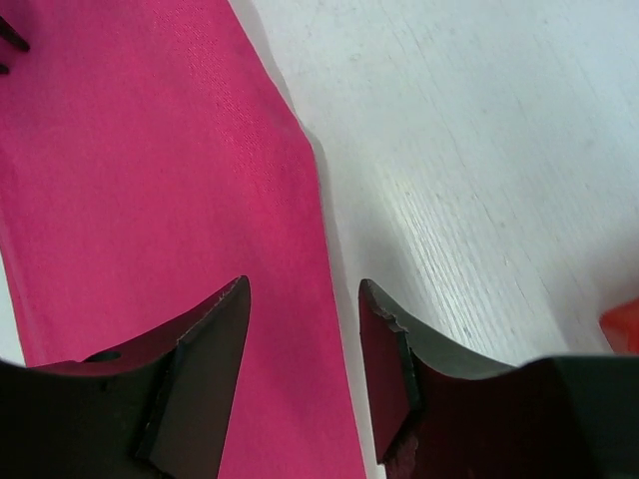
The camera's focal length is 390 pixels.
Compute the depth of the point at column 611, row 103 in camera coordinates.
(a) 2076mm (b) 494mm (c) 241mm (d) 1012mm

c

Hey, which is nearer the camera, the point at column 159, row 412 or the point at column 255, row 193?
(a) the point at column 159, row 412 (b) the point at column 255, row 193

a

Estimate how far the point at column 474, row 136 lies from the point at column 299, row 187 in the physical scene.
(a) 116mm (b) 187mm (c) 302mm (d) 488mm

a

